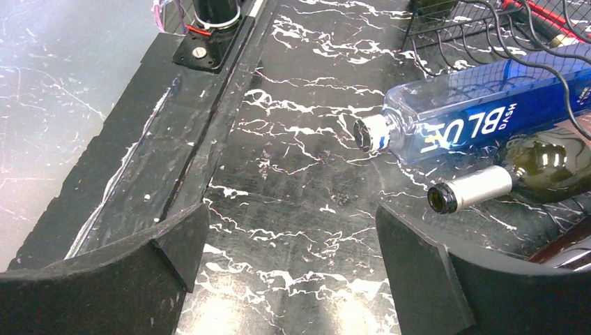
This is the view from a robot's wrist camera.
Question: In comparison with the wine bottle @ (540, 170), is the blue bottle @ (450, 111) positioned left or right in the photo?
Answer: left

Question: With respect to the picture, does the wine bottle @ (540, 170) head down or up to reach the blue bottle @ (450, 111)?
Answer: up

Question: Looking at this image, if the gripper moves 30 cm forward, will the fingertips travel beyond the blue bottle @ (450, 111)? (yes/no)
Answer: yes

